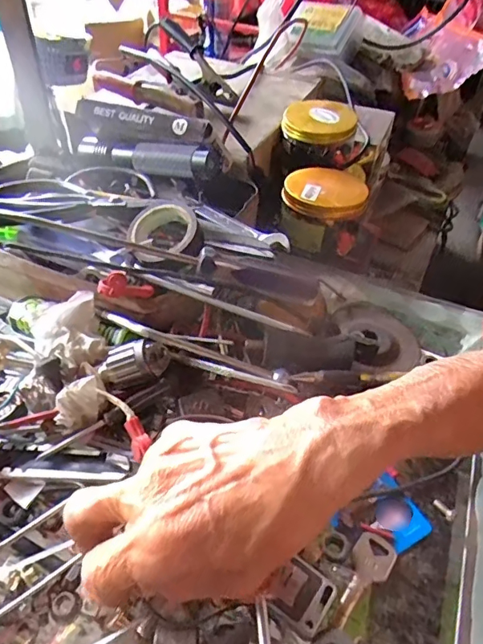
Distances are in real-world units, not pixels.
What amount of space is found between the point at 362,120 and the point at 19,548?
616mm

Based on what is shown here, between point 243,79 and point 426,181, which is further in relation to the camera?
point 426,181

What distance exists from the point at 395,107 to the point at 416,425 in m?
0.773

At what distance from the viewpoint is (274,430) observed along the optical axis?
0.229m

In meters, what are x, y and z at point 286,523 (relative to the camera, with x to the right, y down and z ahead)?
(0.019, 0.085, 0.204)

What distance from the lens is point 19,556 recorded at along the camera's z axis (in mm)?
271

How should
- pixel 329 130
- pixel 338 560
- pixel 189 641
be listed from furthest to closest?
pixel 329 130, pixel 338 560, pixel 189 641

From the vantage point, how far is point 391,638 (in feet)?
0.839

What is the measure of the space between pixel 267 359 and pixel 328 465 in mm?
147

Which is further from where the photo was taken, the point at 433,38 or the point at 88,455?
the point at 433,38

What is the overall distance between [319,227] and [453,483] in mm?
250

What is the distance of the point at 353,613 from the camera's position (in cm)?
26.2

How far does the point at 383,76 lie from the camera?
35.55 inches

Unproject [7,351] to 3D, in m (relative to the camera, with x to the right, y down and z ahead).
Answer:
(-0.175, 0.022, 0.362)

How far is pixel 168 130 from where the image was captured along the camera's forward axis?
0.438 meters

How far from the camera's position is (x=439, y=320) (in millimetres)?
438

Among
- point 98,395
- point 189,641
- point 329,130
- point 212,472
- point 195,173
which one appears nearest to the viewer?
point 212,472

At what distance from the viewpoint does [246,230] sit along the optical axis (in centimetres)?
40.0

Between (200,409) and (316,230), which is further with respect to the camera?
(316,230)

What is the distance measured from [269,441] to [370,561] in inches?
4.64

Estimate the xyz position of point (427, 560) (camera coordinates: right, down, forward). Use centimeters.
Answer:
(11.0, 14.2, 28.7)

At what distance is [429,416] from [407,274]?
48.7 cm

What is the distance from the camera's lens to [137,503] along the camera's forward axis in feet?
0.690
